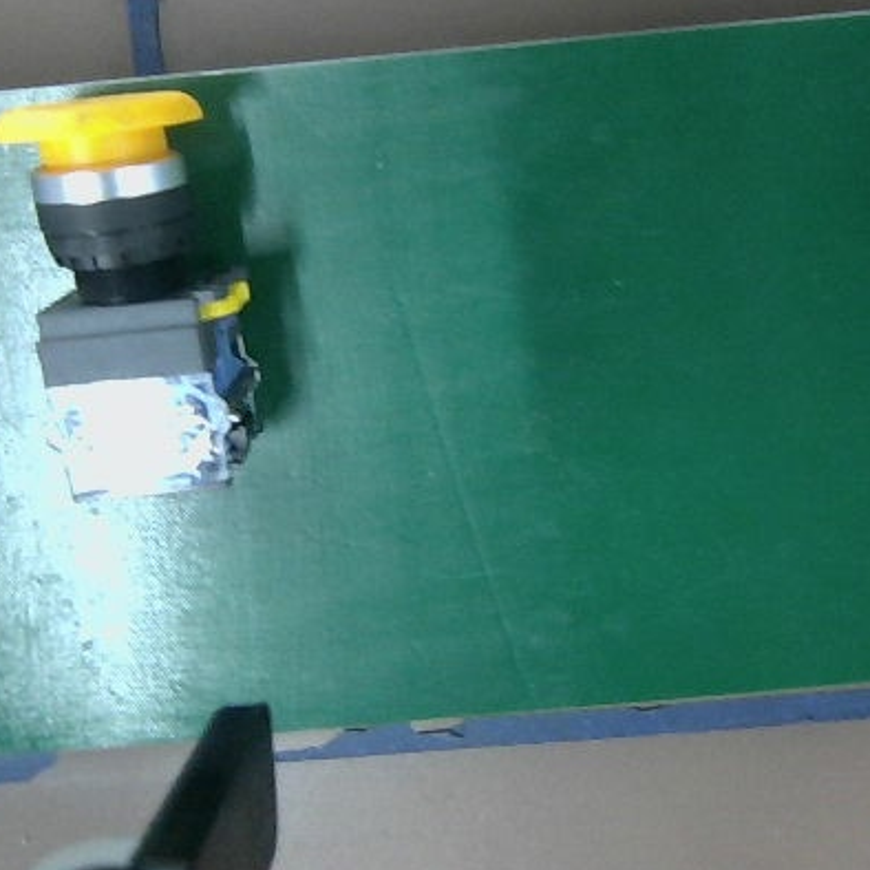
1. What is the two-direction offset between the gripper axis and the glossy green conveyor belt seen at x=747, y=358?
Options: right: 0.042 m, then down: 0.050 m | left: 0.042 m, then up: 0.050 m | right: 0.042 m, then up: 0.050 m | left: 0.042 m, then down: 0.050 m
right: 0.042 m, then up: 0.050 m
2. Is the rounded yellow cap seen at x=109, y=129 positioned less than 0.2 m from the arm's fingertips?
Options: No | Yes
Yes
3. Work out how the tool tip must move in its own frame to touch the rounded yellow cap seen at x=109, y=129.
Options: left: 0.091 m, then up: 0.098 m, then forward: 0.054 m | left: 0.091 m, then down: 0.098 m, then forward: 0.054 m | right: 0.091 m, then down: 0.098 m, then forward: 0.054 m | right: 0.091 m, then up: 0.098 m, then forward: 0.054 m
left: 0.091 m, then up: 0.098 m, then forward: 0.054 m
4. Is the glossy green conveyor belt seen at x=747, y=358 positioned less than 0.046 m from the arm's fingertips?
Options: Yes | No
No
